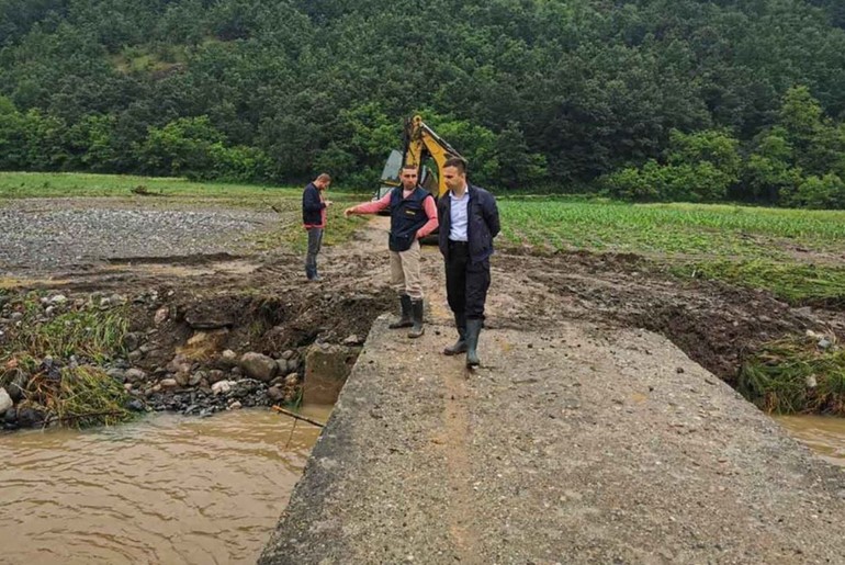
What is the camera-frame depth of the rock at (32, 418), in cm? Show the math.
Opposite edges: (17, 417), (44, 417)
Physical span parallel to the image plane ≈ 26.8 cm
Span in pixels = 44 - 17 = 27 px
Focal length ≈ 670 px
Depth = focal length * physical span / span in pixels = 670 * 26.8 / 27 = 665.0 cm
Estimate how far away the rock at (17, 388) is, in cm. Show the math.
Opposite edges: (20, 368), (14, 402)
Physical span parallel to the image plane ≈ 35.2 cm
Span in pixels = sqrt((20 - 14)^2 + (402 - 368)^2) = 35 px
Depth = focal length * physical span / span in pixels = 670 * 35.2 / 35 = 673.8 cm
